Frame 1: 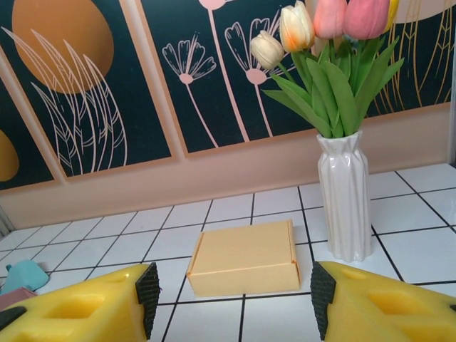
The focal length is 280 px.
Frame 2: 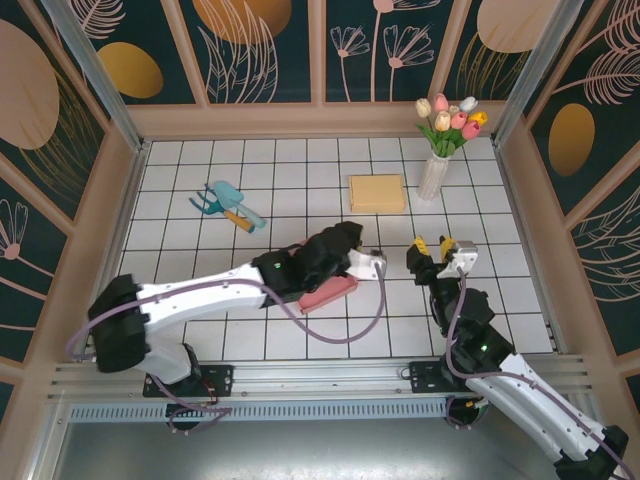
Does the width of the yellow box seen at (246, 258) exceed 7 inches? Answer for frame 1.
nope

